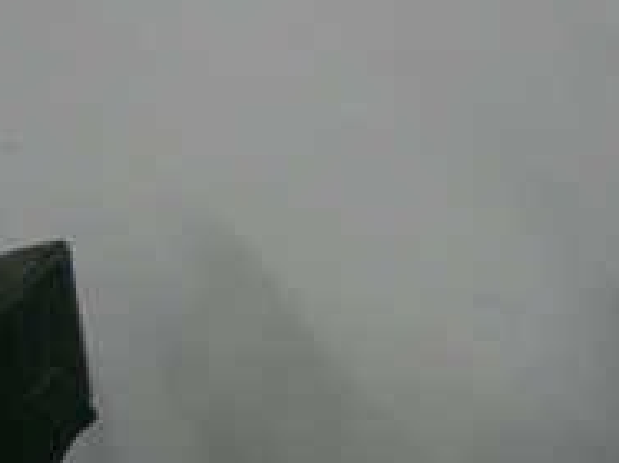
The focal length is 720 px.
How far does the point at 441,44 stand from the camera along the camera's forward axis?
0.135 metres

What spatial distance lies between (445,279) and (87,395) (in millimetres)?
58

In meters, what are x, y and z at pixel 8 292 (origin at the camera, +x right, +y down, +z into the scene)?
(-0.031, 0.006, 0.076)

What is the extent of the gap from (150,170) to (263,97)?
2.4 cm

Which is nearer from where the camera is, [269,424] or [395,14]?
[269,424]

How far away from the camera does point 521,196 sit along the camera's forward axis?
0.393 feet

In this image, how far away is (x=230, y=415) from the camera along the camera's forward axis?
112 millimetres

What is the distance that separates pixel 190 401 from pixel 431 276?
0.044 metres

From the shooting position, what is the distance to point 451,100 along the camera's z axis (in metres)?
0.129

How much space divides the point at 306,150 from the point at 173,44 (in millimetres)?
36

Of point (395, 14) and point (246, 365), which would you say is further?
point (395, 14)

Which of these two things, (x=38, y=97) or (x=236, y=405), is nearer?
(x=236, y=405)

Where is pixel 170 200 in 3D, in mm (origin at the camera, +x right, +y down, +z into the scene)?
(-24, -5, 129)

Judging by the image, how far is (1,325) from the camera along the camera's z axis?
2.88 inches

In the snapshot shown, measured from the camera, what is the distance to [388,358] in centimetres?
11.2

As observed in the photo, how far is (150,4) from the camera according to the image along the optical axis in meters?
0.148

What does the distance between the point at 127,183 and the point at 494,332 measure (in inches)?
2.73

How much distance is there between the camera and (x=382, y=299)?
11.6 centimetres

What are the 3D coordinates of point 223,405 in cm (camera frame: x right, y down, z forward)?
(-1.3, 2.7, 11.2)

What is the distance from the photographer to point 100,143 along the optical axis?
13.6 centimetres

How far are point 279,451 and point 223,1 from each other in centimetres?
8.8
